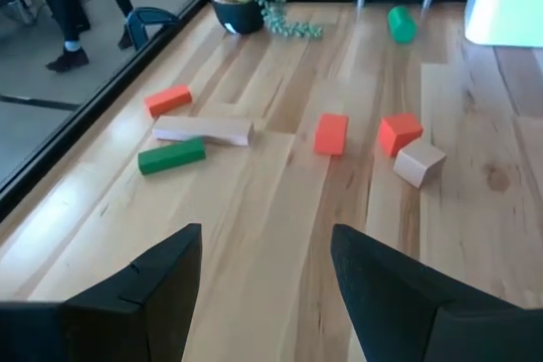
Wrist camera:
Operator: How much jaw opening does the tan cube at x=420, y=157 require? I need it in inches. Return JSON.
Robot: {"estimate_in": 1.6}
